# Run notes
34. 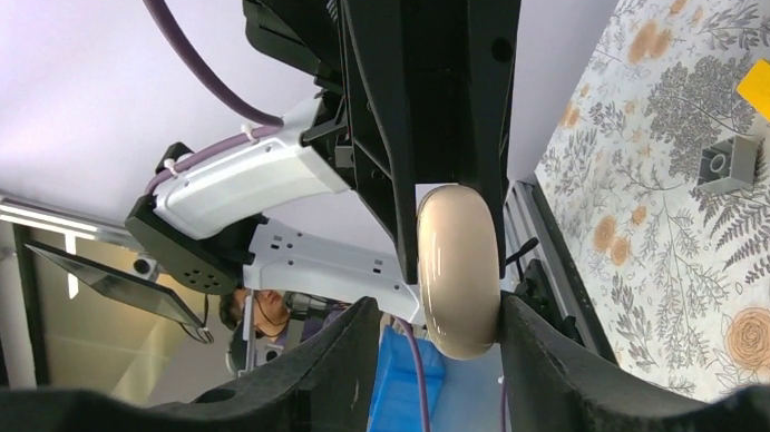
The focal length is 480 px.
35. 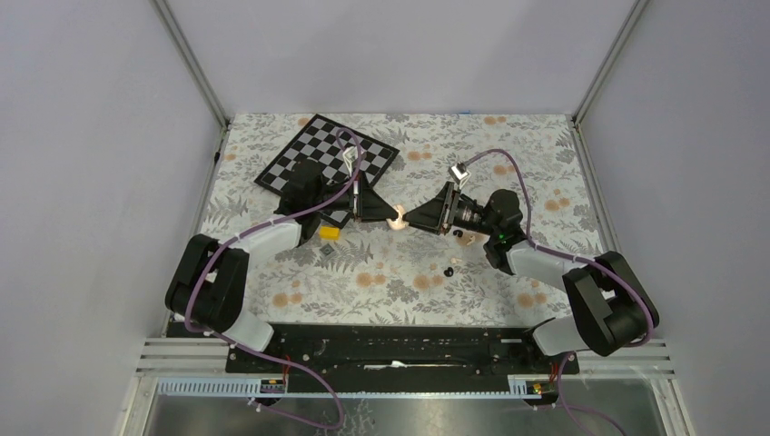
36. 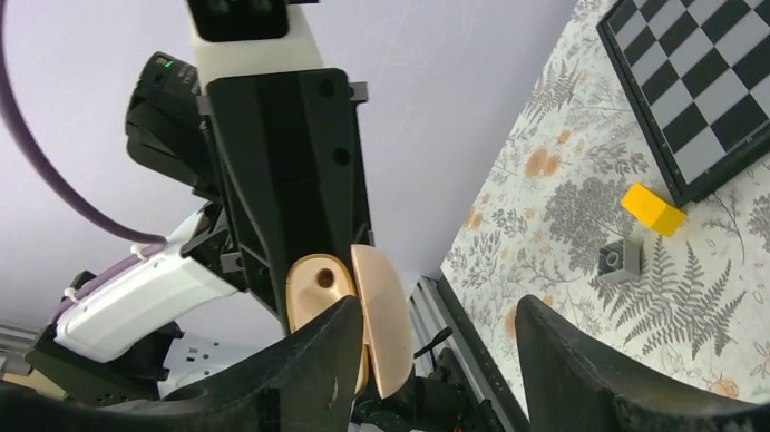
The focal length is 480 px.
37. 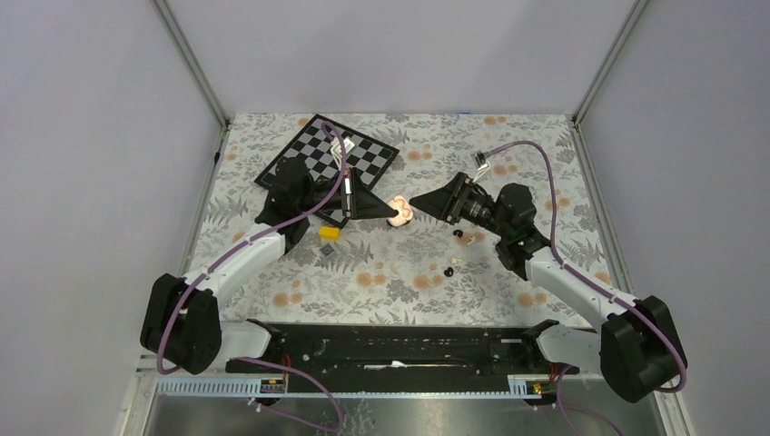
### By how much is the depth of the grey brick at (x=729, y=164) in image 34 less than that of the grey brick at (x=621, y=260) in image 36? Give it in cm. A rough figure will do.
9 centimetres

